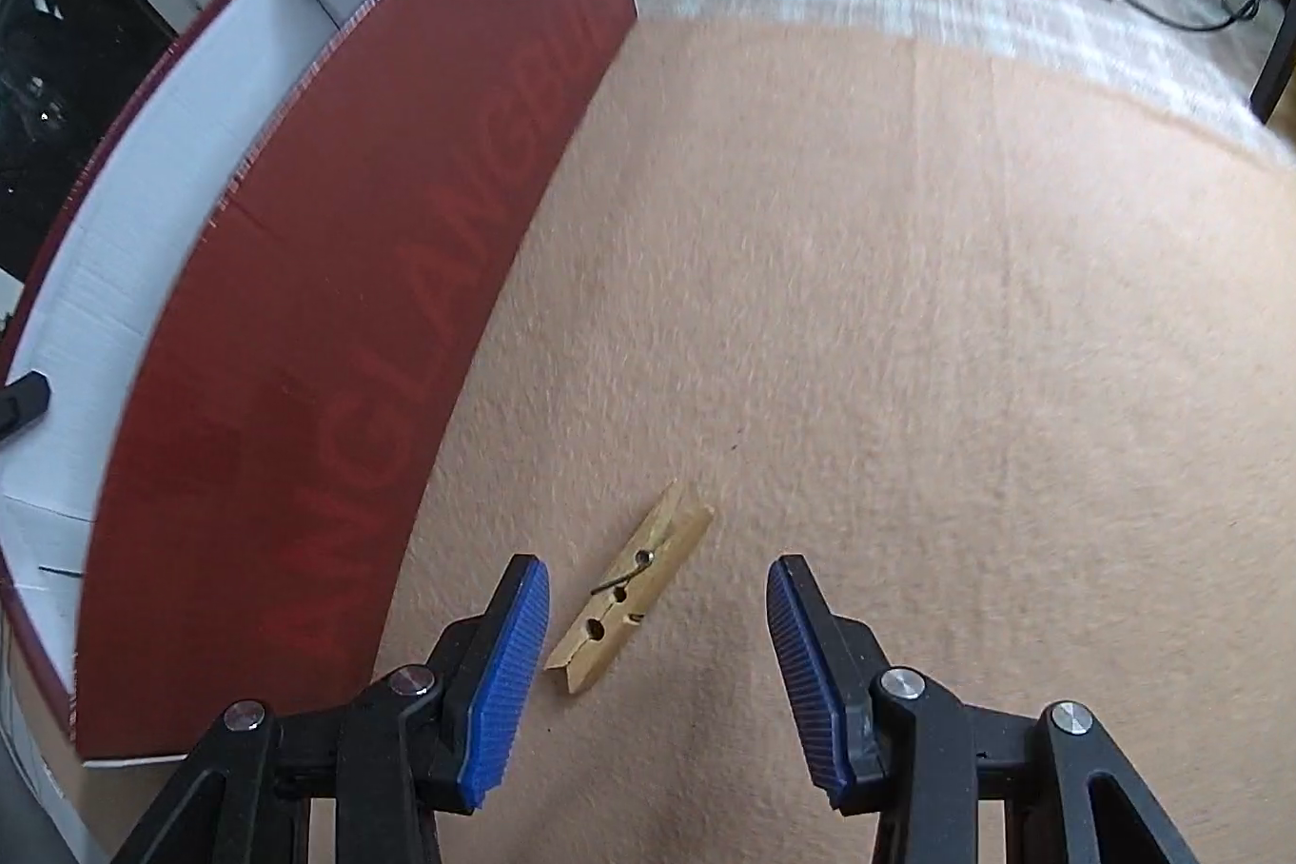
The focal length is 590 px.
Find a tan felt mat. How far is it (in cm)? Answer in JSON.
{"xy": [939, 329], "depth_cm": 15.5}
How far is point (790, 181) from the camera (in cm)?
18.1
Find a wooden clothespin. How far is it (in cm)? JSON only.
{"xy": [630, 591], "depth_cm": 14.1}
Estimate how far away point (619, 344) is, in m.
0.174
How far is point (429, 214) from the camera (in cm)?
14.6
